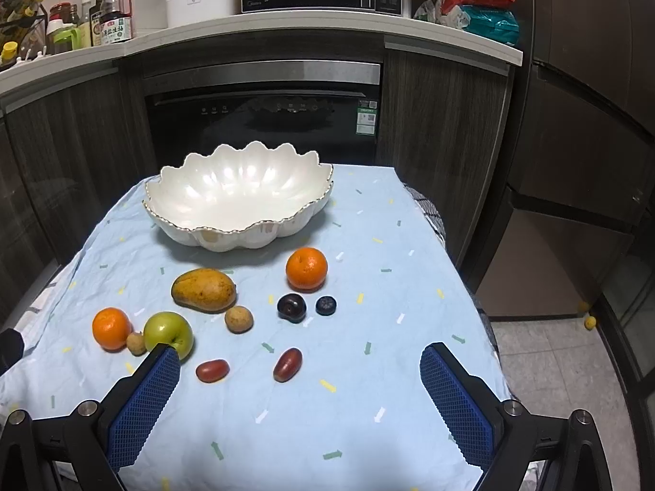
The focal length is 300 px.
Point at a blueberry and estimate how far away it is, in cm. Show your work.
Pixel: (291, 306)
Endpoints: (279, 300), (305, 313)
Apparent size = sqrt((305 - 279)^2 + (313 - 300)^2) = 29 px
Physical size: about 2.9 cm
Depth = focal length * physical size / apparent size = 300 * 2.9 / 29 = 30.0 cm
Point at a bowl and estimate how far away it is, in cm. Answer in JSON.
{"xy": [224, 200], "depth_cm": 47.7}
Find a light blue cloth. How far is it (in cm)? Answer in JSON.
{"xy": [357, 399], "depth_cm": 22.5}
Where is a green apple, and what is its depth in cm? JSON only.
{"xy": [166, 328], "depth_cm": 23.5}
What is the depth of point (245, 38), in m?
0.505
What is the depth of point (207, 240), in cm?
32.4
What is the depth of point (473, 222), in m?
0.745
